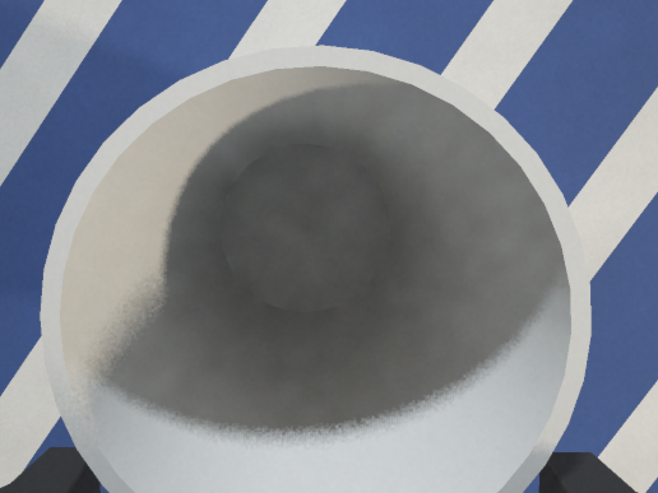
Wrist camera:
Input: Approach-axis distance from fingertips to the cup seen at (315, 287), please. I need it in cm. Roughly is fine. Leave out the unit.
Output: 8
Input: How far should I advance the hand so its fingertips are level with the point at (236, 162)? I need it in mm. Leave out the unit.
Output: 66
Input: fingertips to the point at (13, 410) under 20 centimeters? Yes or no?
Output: yes
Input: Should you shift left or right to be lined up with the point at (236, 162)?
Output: left
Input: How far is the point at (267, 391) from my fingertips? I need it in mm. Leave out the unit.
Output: 36
